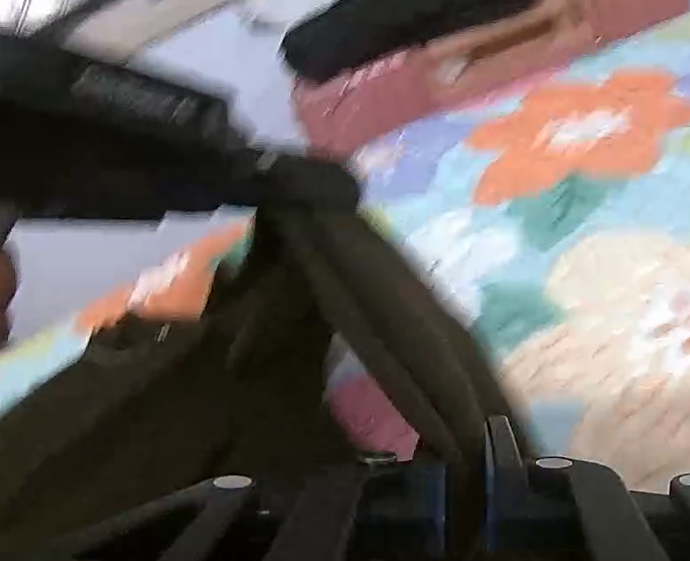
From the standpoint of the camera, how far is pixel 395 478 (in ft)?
0.31

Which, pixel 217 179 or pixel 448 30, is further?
pixel 448 30

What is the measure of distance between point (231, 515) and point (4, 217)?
0.421ft

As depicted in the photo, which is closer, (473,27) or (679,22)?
(679,22)

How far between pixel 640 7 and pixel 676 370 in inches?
19.68

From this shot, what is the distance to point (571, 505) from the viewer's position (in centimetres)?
8.2

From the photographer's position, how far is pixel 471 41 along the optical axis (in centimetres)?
58.3

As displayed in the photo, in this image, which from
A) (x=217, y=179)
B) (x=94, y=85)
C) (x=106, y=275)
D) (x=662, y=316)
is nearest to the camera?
(x=94, y=85)

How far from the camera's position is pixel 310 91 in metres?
0.60

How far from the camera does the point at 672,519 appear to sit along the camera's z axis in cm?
7.6

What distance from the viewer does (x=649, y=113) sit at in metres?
0.39

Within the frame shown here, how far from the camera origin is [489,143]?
447 mm

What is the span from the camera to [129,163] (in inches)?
6.65

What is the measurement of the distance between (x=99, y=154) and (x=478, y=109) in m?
0.39

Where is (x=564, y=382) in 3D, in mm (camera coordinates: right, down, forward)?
(82, 38, 237)

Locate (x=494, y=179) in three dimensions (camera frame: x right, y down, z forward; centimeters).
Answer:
(9.3, -6.4, 40.7)

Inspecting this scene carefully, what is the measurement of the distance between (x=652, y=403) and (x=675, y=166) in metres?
0.17

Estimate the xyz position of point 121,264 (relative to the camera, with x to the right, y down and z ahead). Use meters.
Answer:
(-0.353, -0.026, 1.000)

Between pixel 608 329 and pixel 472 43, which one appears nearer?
pixel 608 329

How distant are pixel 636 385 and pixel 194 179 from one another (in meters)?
0.16

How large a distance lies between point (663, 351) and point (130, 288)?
47.4 centimetres

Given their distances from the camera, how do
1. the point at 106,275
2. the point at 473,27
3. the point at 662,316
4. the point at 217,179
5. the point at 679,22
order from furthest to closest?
the point at 106,275 > the point at 473,27 > the point at 679,22 > the point at 662,316 > the point at 217,179

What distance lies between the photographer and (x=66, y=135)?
0.15m
